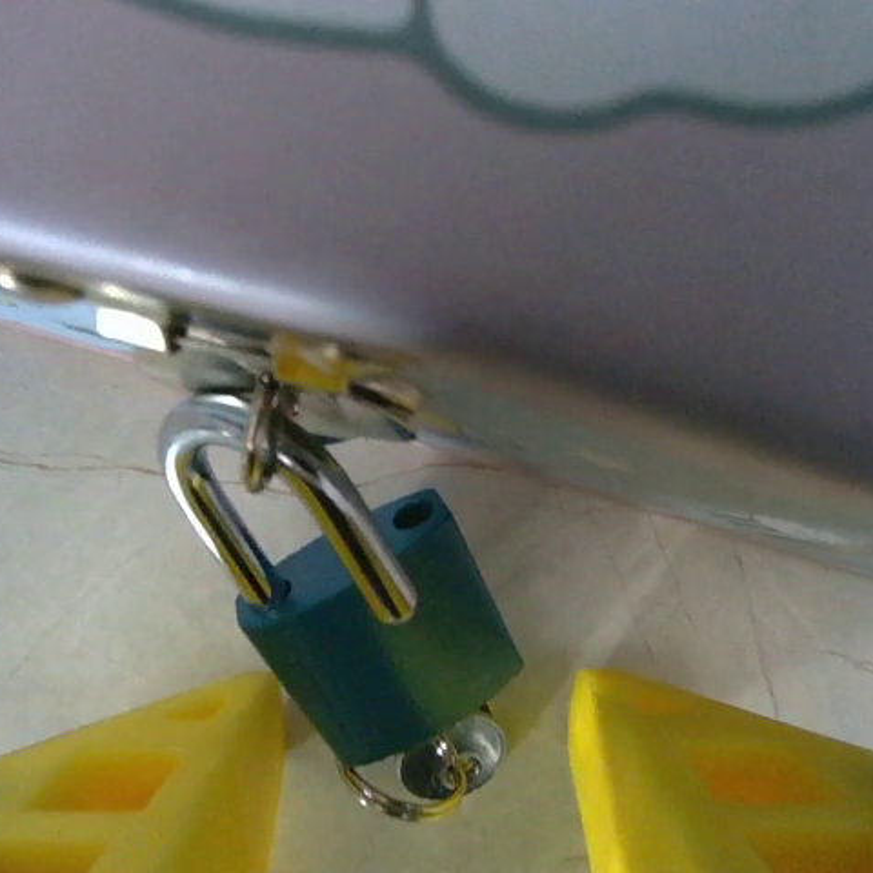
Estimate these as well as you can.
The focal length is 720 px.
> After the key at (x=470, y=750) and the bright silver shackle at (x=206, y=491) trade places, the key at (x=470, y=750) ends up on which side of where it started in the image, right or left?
Left
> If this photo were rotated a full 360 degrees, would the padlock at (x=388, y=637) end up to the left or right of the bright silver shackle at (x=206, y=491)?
Right
